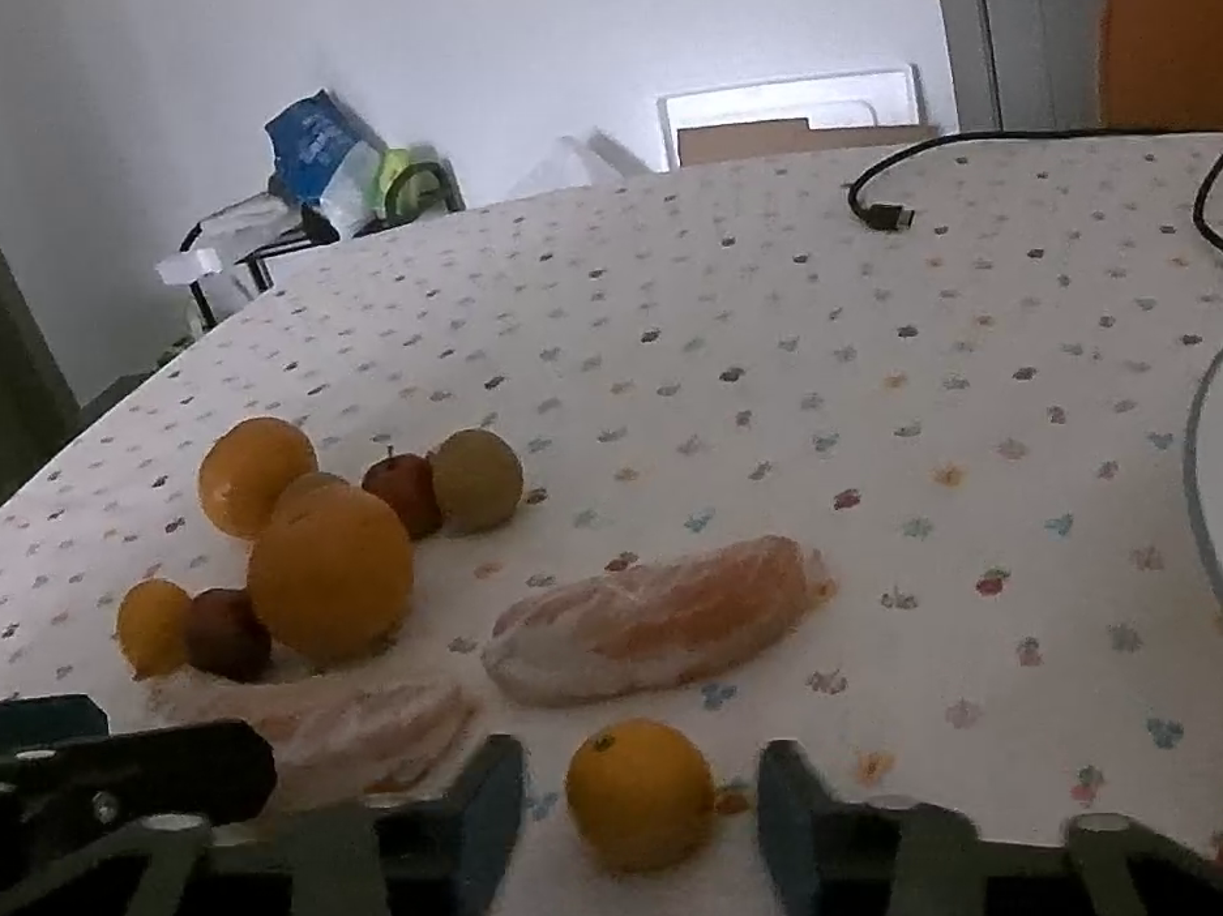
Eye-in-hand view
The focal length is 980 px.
1. The small orange fruit at column 642, row 792 — how wide is it in reality?
Around 0.9 in.
2. Given the small orange fruit at column 642, row 792 and the flower-dotted cloth, return the one closer to the camera.
The small orange fruit.
3. How far apart, point to point, are the small orange fruit at column 642, row 792 and the flower-dotted cloth at column 953, row 403?
Around 5.9 in.
